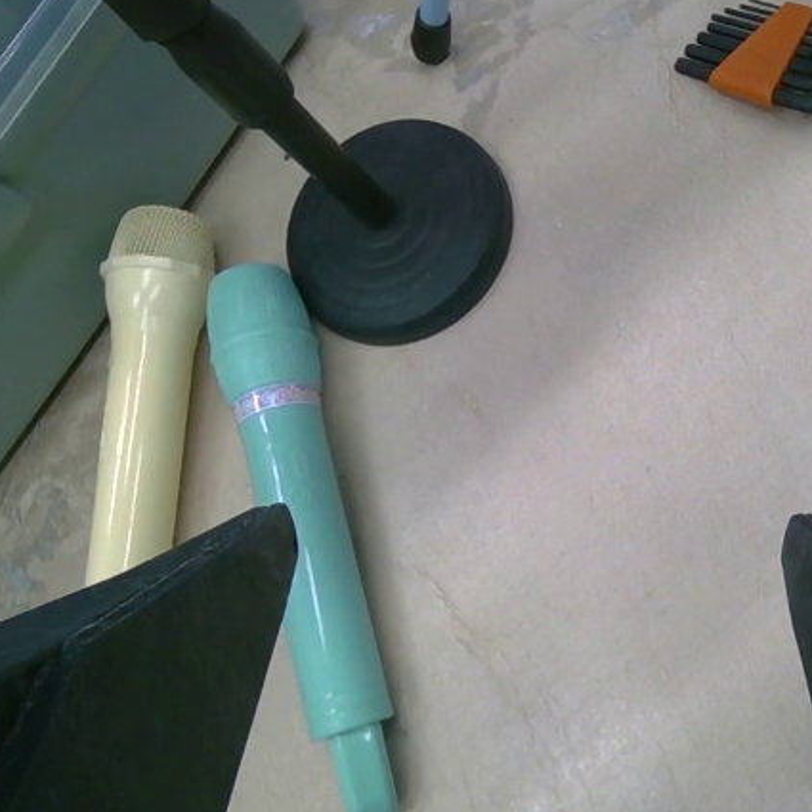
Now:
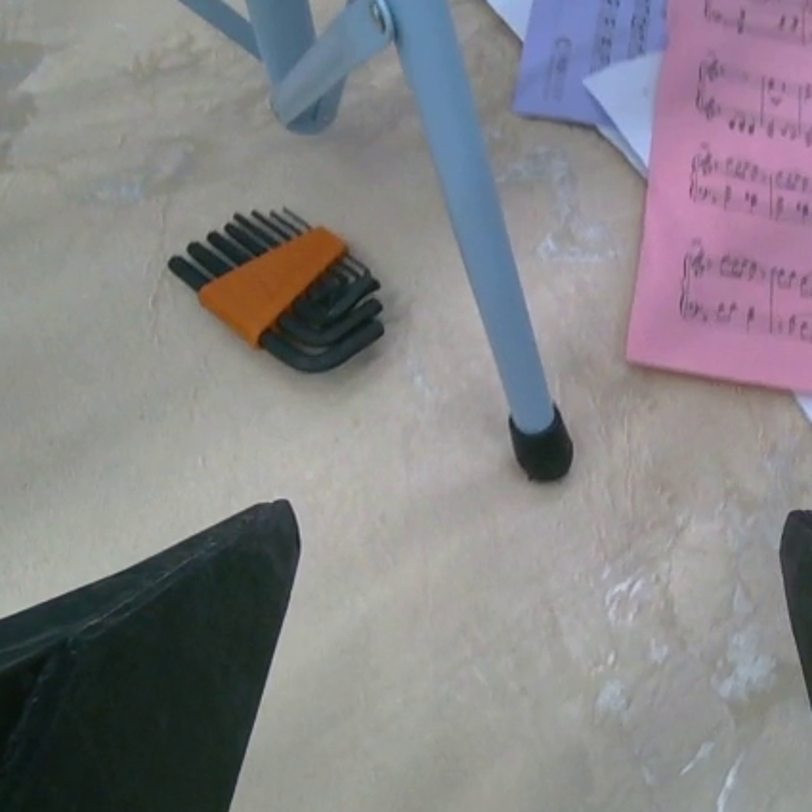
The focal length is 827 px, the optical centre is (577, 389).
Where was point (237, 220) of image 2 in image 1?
[715, 19]
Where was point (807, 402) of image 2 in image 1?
out of view
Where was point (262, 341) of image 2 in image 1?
[775, 97]
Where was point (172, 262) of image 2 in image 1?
[677, 64]
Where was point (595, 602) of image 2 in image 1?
out of view
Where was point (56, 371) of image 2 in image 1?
[619, 164]
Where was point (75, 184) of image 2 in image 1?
[583, 30]
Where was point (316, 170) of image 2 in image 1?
out of view
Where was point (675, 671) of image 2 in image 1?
out of view
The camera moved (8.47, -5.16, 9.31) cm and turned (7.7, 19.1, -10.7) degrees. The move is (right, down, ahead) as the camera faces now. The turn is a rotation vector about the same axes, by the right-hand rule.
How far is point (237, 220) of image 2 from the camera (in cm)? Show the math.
Same point in image 1: (715, 19)
Lens distortion: small
Corrected for the turn = (715, 19) rotated by (-7.7, -19.1, 10.7) degrees = (491, 154)
Disparity in x = 491 - 237 = 254 px
Pixels from centre = 491 - 577 = -86 px
Depth = (focal length * move right - pixels from centre * move ahead) / disparity = (827 * 8.47 - (-86) * 9.31) / 254 = (7004.69 - (-800.66)) / 254 = 7805.35 / 254 = 30.7 cm
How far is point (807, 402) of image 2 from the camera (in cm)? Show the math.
Same point in image 1: out of view, so can't triangulate
Estimated depth: about 30.6 cm
